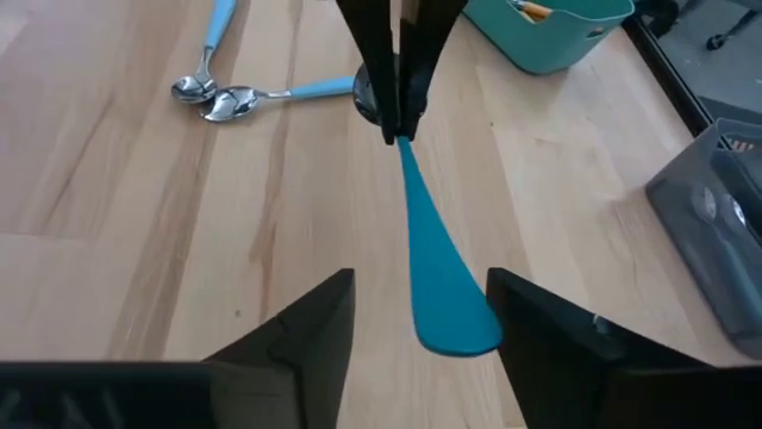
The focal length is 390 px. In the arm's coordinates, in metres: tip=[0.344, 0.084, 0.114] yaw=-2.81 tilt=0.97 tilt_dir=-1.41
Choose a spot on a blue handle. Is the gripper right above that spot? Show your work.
Blue handle: at (443, 286)
Going straight down, the gripper lands at: (421, 281)
Error right in the picture: about 0.002 m
Error up in the picture: about -0.005 m
Picture right, in the arm's axes = (cos(yaw), sin(yaw)) = (cos(-2.81), sin(-2.81)) = (-0.946, -0.326)
Picture up, in the arm's axes = (-sin(yaw), cos(yaw)) = (0.326, -0.946)
Move = error right * picture right + error up * picture up = 0.002 * (-0.946, -0.326) + (-0.005) * (0.326, -0.946) = (-0.004, 0.004) m
New position = tip + move = (0.344, 0.084) + (-0.004, 0.004) = (0.340, 0.088) m
Length of the move = sqrt((-0.004)^2 + 0.004^2) = 0.006 m
Lined up (within 0.02 m)? 0.006 < 0.02, so yes
